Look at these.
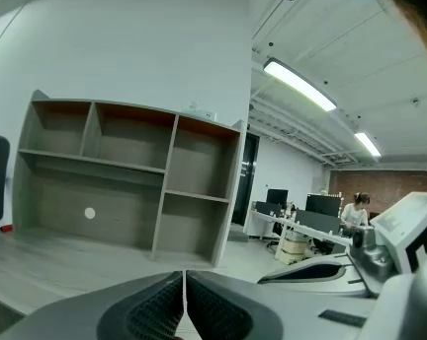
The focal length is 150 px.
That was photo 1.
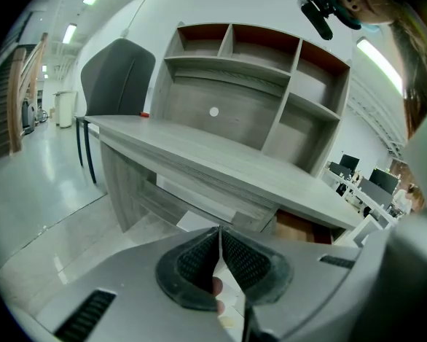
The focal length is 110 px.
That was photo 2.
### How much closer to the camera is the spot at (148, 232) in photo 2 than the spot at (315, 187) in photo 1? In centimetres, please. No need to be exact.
401 cm

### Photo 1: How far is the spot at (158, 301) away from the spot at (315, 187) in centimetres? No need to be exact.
575 cm

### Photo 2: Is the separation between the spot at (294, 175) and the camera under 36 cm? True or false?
true

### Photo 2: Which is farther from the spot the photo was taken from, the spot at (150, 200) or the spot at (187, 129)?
the spot at (150, 200)

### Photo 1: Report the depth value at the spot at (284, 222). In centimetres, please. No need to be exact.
261 cm

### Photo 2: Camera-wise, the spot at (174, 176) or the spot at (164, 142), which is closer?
the spot at (164, 142)

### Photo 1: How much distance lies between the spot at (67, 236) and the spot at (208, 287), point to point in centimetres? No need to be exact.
69 cm

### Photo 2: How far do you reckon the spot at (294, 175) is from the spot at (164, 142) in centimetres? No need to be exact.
33 cm

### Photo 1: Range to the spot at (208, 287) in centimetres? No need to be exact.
7 cm

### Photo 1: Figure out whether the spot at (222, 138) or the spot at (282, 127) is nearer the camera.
the spot at (222, 138)

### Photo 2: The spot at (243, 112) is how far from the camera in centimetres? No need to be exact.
49 cm

